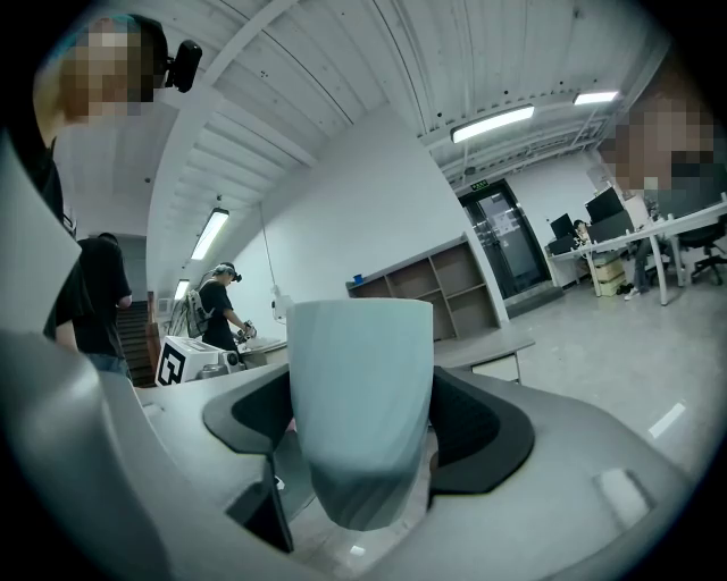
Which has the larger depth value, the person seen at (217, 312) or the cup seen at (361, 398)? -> person
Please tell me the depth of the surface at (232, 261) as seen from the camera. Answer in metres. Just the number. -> 2.41
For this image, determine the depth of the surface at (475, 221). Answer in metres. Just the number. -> 3.13
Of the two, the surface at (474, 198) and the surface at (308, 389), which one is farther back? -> surface at (474, 198)
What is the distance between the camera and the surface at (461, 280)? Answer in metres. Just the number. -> 1.03
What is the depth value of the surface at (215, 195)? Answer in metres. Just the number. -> 1.58
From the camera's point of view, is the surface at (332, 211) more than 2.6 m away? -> No.
